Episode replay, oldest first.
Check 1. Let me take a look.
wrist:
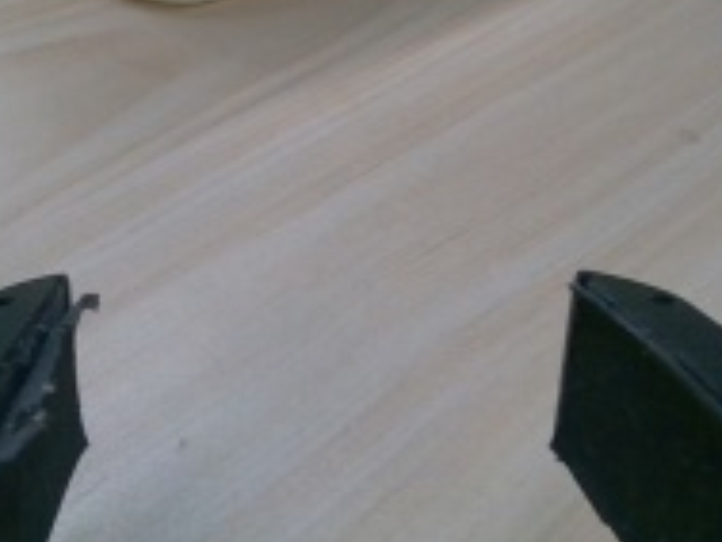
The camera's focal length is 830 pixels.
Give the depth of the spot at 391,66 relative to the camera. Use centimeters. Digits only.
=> 22.5
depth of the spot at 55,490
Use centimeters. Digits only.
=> 8.6
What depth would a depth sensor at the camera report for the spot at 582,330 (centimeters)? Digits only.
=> 9.9
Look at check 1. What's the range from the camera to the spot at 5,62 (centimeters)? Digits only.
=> 18.2
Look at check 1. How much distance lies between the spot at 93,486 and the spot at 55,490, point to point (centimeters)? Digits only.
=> 5.3
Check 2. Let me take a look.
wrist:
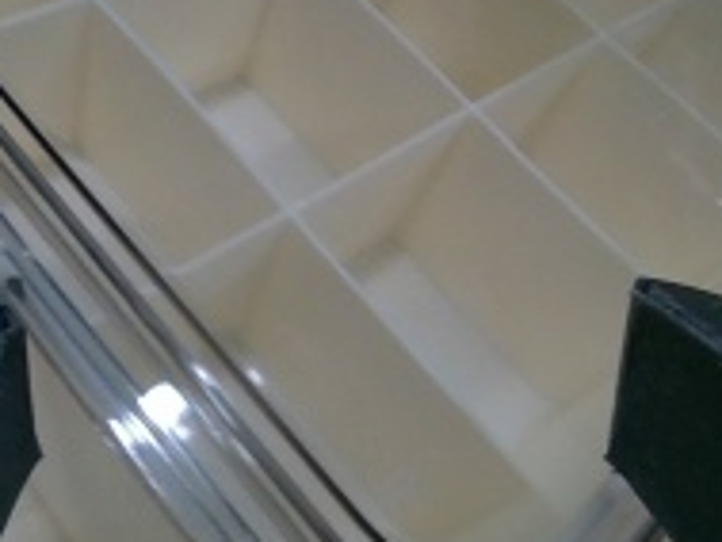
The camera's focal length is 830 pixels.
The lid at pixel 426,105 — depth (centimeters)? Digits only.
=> 19.3
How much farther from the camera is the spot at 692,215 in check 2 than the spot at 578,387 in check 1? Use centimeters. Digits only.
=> 12.8
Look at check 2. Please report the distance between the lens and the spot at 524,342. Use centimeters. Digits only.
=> 20.5
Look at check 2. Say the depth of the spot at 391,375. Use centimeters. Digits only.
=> 15.2
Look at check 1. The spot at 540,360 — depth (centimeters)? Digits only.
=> 18.5
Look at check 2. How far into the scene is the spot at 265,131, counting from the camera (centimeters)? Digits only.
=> 22.3
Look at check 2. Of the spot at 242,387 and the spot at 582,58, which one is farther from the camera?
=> spot at 582,58
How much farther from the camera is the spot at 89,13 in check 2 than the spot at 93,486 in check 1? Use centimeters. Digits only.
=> 2.8
